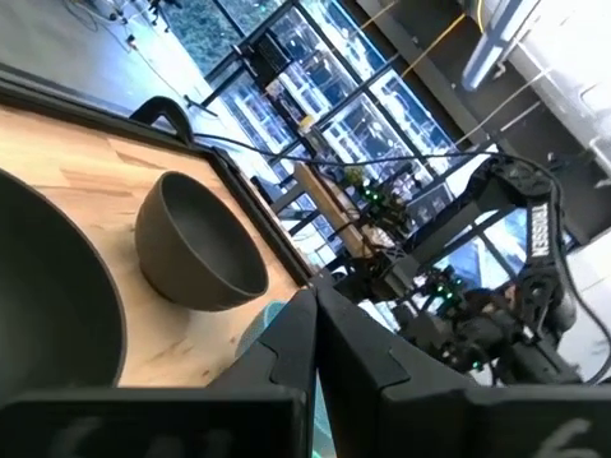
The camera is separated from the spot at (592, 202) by 4.1 m.
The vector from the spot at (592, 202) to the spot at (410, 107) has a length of 1.9 m.
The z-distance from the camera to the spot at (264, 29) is 3.9 m.
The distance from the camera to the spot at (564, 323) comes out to 0.5 m.
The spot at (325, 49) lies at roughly 3.9 m from the camera.
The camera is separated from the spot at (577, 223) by 4.1 m.
